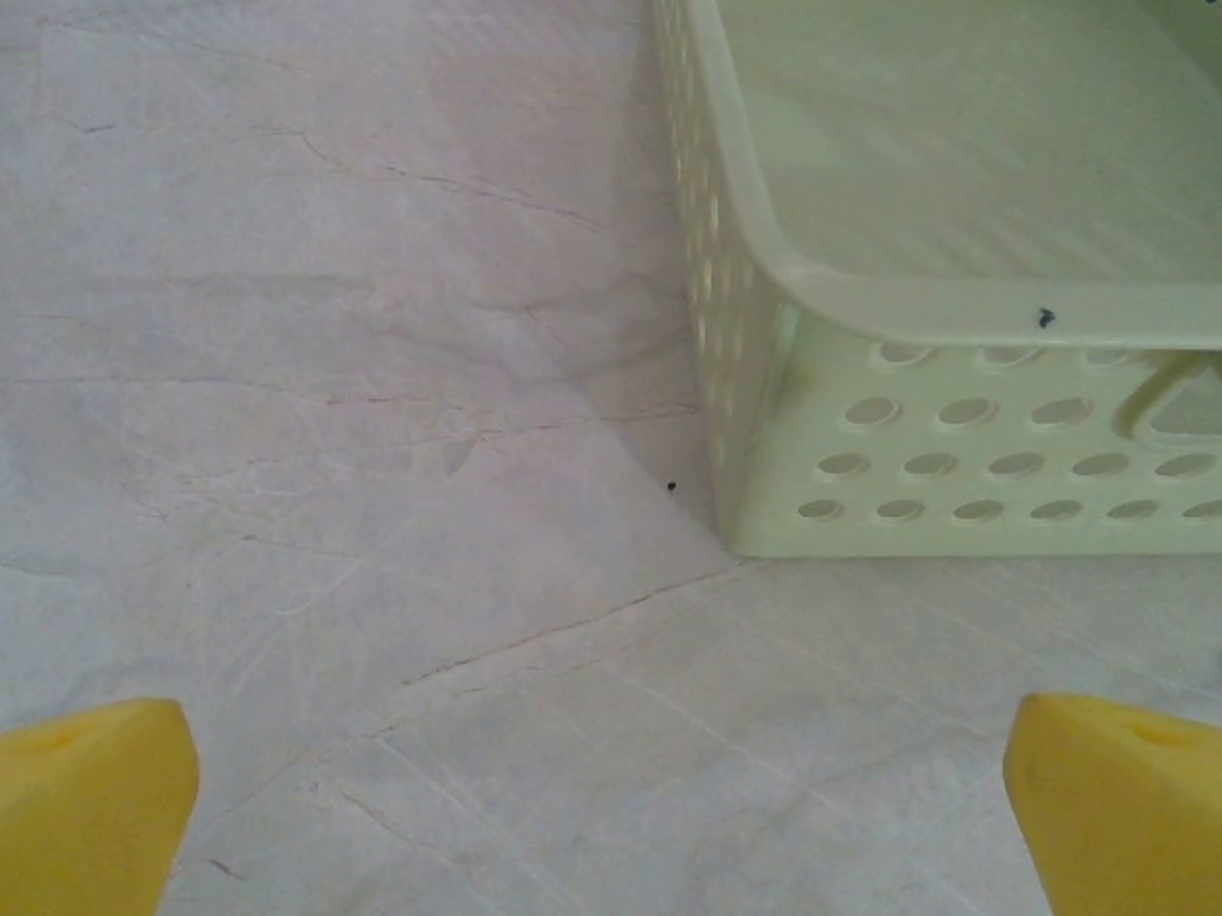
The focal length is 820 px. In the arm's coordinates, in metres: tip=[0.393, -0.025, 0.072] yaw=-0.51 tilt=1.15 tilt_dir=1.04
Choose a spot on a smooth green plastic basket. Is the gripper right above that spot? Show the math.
Smooth green plastic basket: pixel (935, 443)
Where the gripper would land: (584, 853)
Gap right in the picture ~ 0.052 m
Gap up in the picture ~ 0.046 m
Picture right, in the arm's axes = (cos(yaw), sin(yaw)) = (cos(-0.51), sin(-0.51)) = (0.873, -0.488)
Picture up, in the arm's axes = (-sin(yaw), cos(yaw)) = (0.488, 0.873)
Move = gap right * picture right + gap up * picture up = 0.052 * (0.873, -0.488) + 0.046 * (0.488, 0.873) = (0.068, 0.015) m
New position = tip + move = (0.393, -0.025) + (0.068, 0.015) = (0.461, -0.010) m
Length of the move = sqrt(0.068**2 + 0.015**2) = 0.070 m
Lined up (within 0.02 m)? 0.070 >= 0.02, so no
